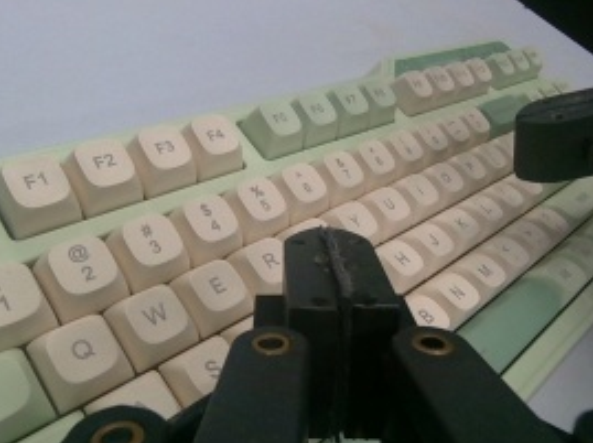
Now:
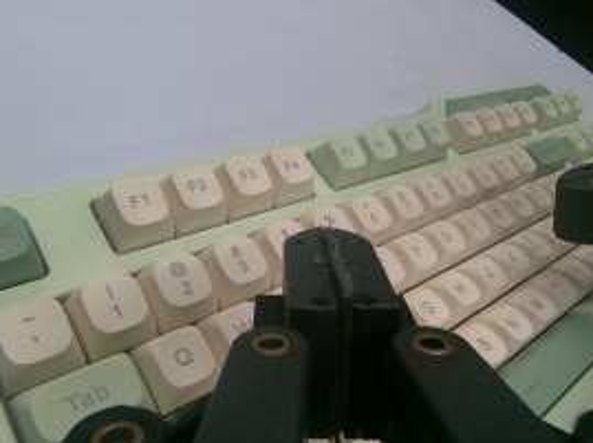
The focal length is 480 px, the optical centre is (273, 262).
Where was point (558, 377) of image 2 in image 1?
[506, 347]
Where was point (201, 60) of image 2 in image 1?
[136, 28]
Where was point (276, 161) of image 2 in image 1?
[198, 132]
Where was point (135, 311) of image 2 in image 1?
[26, 303]
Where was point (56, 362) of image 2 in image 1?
out of view
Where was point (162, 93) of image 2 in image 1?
[90, 65]
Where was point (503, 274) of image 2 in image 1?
[450, 241]
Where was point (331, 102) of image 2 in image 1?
[279, 68]
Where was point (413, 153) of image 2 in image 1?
[355, 116]
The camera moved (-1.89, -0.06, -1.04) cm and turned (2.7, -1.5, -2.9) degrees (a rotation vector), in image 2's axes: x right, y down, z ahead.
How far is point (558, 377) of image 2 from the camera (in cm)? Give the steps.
In image 1: (506, 347)
Lens distortion: small
Corrected for the turn = (506, 347) rotated by (-2.7, 1.5, 2.9) degrees = (519, 384)
Disparity in x = 519 − 558 = -39 px
Pixels from centre = 519 − 273 = 246 px
Depth = (focal length × move right − pixels from centre × move ahead) / disparity = (480 × (-1.89) − 246 × (-1.04)) / (-39) = (-907.2 − (-255.84)) / (-39) = -651.36 / (-39) = 16.7 cm
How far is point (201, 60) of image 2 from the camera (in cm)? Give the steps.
In image 1: (136, 28)
Lens distortion: small
Corrected for the turn = (136, 28) rotated by (-2.7, 1.5, 2.9) degrees = (163, 51)
Disparity in x = 163 − 201 = -38 px
Pixels from centre = 163 − 273 = -110 px
Depth = (focal length × move right − pixels from centre × move ahead) / disparity = (480 × (-1.89) − (-110) × (-1.04)) / (-38) = (-907.2 − 114.4) / (-38) = -1021.6 / (-38) = 26.9 cm
